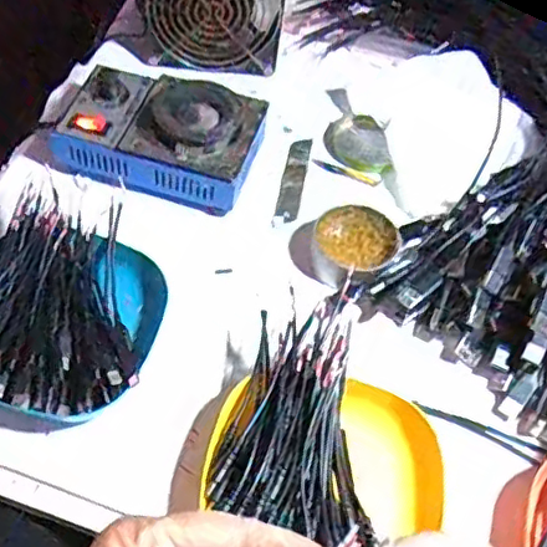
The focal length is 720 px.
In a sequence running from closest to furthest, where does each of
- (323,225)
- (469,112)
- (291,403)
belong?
1. (291,403)
2. (323,225)
3. (469,112)

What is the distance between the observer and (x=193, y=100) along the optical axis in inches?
21.72

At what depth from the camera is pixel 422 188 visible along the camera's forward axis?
597 mm

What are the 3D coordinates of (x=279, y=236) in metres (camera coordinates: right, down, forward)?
(0.004, -0.028, 0.565)

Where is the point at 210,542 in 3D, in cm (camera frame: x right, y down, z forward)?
(-2.1, 9.2, 23.8)

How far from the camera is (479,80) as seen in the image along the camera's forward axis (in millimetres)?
644

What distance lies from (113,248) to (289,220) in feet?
0.47

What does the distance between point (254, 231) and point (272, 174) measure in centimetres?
6.4

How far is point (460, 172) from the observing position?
599mm

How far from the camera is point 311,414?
0.43 meters

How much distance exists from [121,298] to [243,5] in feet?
0.95

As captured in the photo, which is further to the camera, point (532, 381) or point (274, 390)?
point (532, 381)

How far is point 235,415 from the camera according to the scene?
1.420 ft

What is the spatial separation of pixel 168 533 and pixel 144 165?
355 millimetres

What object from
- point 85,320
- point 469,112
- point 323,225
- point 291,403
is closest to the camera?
point 291,403

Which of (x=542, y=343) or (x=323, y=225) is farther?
(x=323, y=225)

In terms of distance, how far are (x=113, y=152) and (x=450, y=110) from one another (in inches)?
11.36

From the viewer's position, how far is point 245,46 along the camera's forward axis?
651 millimetres

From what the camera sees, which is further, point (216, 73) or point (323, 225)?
point (216, 73)

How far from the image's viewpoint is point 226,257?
54.4 centimetres

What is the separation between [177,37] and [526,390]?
16.20 inches

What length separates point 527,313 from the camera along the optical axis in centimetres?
48.9

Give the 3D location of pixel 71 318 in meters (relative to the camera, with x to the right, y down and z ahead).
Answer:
(-0.135, 0.030, 0.470)
